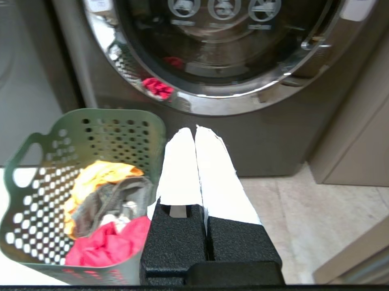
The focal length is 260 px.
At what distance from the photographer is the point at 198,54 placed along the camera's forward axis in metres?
0.56

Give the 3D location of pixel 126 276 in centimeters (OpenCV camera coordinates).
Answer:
(-12.9, 24.6, 47.5)

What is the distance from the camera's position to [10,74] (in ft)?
1.98

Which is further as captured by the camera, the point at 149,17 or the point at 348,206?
the point at 348,206

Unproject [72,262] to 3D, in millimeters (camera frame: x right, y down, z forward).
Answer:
(-293, 281, 594)

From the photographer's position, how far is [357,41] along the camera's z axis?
1.793 feet

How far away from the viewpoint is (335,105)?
2.256 ft

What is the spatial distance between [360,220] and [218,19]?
744 millimetres

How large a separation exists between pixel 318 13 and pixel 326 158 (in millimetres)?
504

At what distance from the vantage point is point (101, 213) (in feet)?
2.18

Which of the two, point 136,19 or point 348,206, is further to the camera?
point 348,206

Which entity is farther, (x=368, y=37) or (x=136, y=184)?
(x=136, y=184)

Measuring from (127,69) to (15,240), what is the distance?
1.355ft

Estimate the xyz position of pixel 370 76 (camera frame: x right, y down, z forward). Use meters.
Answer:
(0.431, -0.170, 0.673)

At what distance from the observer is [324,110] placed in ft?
2.27

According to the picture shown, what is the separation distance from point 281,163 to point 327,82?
0.31 metres

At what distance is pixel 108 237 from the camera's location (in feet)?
1.99

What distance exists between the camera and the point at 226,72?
23.12 inches

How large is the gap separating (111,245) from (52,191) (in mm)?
193

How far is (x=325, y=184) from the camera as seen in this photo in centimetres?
91.9

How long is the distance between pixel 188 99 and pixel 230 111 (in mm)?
109
